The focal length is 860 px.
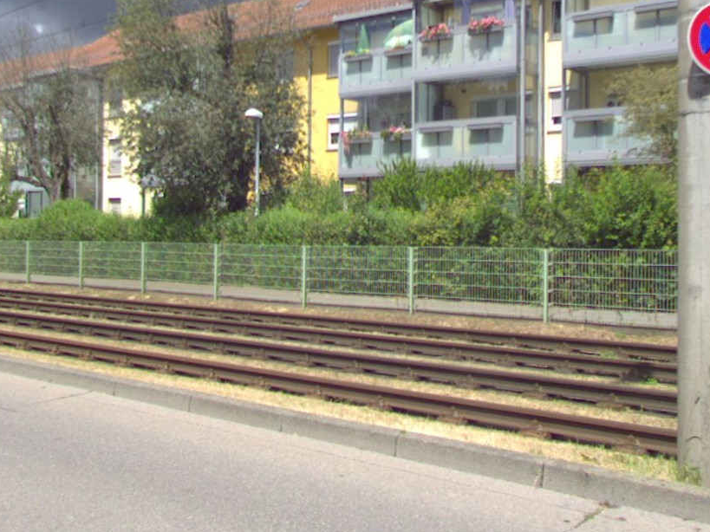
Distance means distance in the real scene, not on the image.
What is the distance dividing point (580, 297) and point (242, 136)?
9590mm

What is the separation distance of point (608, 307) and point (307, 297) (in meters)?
5.42

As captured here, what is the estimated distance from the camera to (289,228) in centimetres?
1971

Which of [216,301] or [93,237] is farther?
[93,237]

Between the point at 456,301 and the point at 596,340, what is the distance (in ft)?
17.2

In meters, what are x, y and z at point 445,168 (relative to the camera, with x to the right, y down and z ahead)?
(2.30, -2.42, 22.11)

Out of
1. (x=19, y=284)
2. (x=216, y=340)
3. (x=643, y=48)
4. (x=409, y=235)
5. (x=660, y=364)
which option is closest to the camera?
(x=660, y=364)

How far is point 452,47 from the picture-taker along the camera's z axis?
81.3ft

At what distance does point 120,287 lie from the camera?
2005cm

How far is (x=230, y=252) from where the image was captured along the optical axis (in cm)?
2093

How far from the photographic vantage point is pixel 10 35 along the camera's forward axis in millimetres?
29057

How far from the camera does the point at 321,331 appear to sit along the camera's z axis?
44.3 feet

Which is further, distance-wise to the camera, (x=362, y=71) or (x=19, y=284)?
(x=362, y=71)

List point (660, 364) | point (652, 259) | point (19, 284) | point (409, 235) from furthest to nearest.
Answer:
point (19, 284), point (409, 235), point (652, 259), point (660, 364)

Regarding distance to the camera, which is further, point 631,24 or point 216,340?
point 631,24

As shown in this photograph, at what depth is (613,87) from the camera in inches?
941

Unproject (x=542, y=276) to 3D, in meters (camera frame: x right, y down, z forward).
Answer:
(2.82, 0.16, 13.25)

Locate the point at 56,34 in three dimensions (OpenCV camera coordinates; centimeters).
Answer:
(-1097, -827, 3094)

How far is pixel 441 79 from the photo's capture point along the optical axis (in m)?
24.9

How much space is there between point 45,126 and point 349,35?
1114cm

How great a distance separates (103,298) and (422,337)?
31.7 ft

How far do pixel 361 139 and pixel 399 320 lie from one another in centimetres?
1400

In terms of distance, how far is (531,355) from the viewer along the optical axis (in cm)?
1019
